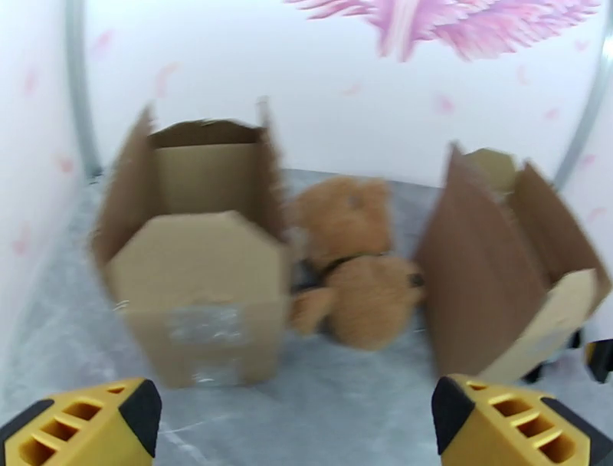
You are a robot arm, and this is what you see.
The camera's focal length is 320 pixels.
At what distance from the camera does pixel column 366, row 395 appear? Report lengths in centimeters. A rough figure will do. about 33 cm
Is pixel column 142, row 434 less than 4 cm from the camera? no
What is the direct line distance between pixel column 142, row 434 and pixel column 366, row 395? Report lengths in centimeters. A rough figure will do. about 31 cm
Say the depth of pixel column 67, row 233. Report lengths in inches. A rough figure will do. about 17 in
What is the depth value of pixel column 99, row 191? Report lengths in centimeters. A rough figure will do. about 53 cm
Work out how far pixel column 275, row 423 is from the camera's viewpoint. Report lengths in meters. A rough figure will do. about 0.30 m
